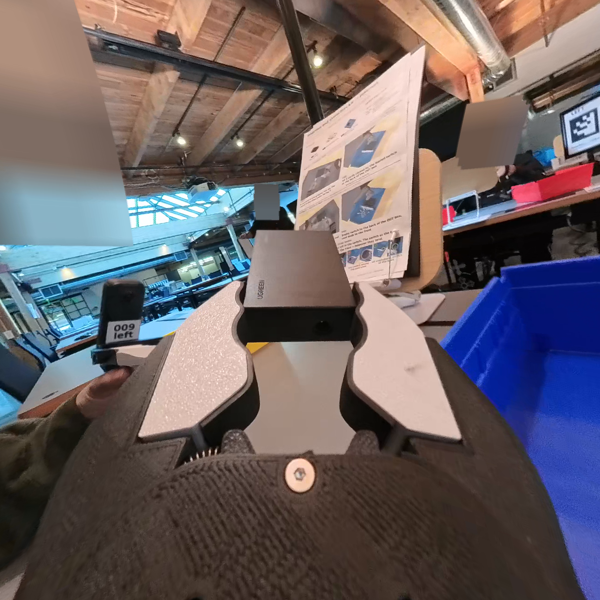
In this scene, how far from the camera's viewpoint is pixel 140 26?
2512mm

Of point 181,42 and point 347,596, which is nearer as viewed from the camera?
point 347,596

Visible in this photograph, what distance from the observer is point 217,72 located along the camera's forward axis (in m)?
2.852

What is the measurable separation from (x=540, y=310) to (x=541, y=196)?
4.958ft

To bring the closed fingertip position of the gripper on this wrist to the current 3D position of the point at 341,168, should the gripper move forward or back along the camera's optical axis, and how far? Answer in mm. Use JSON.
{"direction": "forward", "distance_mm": 397}

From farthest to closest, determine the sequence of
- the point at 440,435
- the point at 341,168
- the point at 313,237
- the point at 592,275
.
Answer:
the point at 341,168, the point at 592,275, the point at 313,237, the point at 440,435

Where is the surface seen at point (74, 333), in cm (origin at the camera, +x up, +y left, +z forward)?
(-54.2, 363.2, 406.1)

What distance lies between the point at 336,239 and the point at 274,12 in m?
3.916

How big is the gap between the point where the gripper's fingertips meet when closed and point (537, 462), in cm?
21.8

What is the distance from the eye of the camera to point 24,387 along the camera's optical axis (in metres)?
1.007

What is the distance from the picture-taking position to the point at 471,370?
0.672ft

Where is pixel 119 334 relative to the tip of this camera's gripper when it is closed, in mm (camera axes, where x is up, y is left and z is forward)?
(-53, 237, 186)

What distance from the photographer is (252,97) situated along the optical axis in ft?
12.268

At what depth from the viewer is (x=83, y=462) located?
55mm

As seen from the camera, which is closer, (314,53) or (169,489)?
(169,489)

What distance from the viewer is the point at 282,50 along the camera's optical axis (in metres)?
3.180

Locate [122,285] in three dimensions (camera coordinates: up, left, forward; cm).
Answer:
(1.8, 22.5, 31.9)

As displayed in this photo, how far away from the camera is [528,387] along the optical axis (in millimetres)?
249

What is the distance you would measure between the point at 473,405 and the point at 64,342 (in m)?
4.468

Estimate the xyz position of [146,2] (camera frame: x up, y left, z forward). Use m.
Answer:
(2.752, 1.420, 2.332)

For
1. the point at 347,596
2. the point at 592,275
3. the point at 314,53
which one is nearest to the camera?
the point at 347,596

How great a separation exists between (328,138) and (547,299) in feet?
1.783

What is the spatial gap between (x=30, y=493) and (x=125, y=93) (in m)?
4.597

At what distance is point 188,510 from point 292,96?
5.745 m

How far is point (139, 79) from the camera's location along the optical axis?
122.39 inches

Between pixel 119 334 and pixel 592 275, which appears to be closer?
pixel 592 275

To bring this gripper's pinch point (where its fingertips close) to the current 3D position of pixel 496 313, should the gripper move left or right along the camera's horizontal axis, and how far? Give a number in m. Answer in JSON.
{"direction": "right", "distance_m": 0.197}
